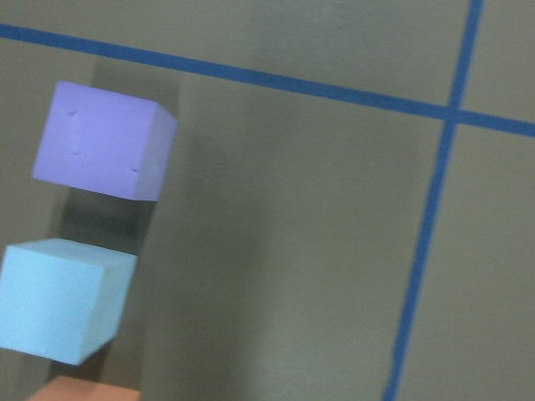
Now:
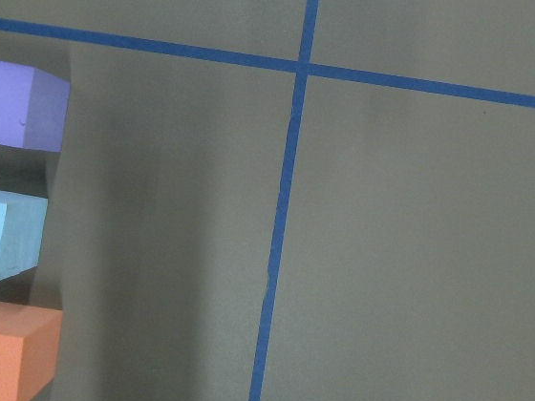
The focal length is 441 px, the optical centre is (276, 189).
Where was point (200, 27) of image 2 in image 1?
[333, 62]
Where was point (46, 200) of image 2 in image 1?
[135, 258]
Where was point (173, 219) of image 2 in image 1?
[287, 289]
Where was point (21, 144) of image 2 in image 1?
[130, 195]
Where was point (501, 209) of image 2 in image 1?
out of view
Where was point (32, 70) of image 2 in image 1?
[152, 105]
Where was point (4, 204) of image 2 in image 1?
[101, 268]
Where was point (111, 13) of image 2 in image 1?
[230, 42]
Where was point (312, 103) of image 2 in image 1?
[464, 158]
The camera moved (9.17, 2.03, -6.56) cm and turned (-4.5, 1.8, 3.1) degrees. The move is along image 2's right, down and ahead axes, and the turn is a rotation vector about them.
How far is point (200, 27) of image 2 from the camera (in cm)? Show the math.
Same point in image 1: (333, 62)
Lens distortion: small
Corrected for the turn = (333, 62) rotated by (4.5, -1.8, -3.1) degrees = (312, 21)
Shift in x = 312 - 200 = 112 px
Pixels from centre = 312 - 276 = 36 px
Depth = (focal length * move right - pixels from centre * move ahead) / shift = (441 * 9.17 - 36 * (-6.56)) / 112 = (4043.97 - (-236.16)) / 112 = 4280.13 / 112 = 38.2 cm
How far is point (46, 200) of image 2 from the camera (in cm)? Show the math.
Same point in image 1: (135, 258)
Lens distortion: small
Corrected for the turn = (135, 258) rotated by (4.5, -1.8, -3.1) degrees = (124, 231)
Shift in x = 124 - 46 = 78 px
Pixels from centre = 124 - 276 = -152 px
Depth = (focal length * move right - pixels from centre * move ahead) / shift = (441 * 9.17 - (-152) * (-6.56)) / 78 = (4043.97 - 997.12) / 78 = 3046.85 / 78 = 39.1 cm
